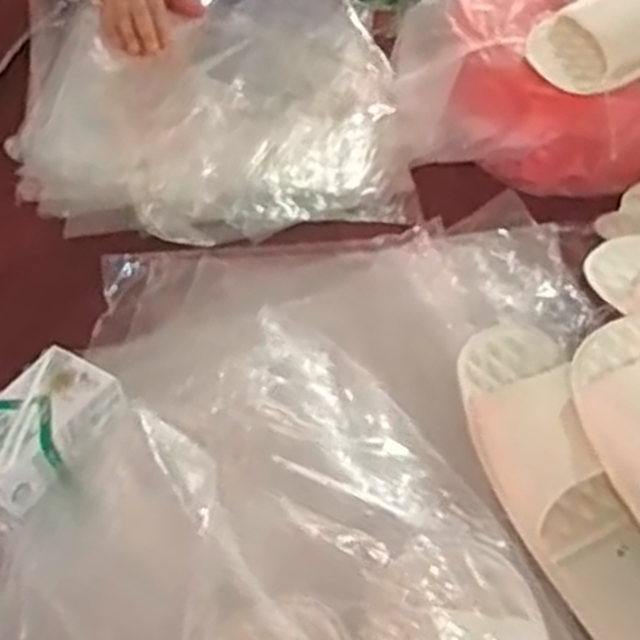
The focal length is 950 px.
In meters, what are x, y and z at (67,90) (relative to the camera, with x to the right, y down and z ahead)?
(-0.249, -0.228, 0.960)

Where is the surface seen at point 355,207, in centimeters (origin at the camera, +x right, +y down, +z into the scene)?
(3.2, -10.1, 84.9)

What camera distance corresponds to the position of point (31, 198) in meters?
0.872

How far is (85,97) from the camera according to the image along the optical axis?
0.947 metres

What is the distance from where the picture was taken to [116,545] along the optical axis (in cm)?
60.9

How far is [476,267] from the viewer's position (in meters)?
0.726

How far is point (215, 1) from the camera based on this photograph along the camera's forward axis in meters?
1.100

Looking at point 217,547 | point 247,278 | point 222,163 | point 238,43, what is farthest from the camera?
point 238,43

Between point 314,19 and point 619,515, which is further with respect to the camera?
point 314,19

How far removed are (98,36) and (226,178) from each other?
31.5 centimetres

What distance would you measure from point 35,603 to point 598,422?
363 millimetres

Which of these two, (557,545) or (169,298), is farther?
(169,298)

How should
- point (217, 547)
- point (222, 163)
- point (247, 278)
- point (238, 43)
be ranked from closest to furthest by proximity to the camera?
point (217, 547)
point (247, 278)
point (222, 163)
point (238, 43)

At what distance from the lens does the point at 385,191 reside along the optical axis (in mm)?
856

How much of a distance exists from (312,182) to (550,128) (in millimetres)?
216

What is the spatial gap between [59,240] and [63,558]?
0.322 meters

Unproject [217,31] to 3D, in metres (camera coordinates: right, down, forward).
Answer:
(-0.111, -0.314, 1.033)

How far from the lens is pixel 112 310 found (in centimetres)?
78.3

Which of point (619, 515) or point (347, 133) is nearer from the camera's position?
point (619, 515)

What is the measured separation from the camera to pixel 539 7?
2.877 ft

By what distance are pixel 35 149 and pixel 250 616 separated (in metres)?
0.503

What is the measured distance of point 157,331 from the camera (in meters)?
0.767

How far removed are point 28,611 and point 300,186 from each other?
1.368 ft
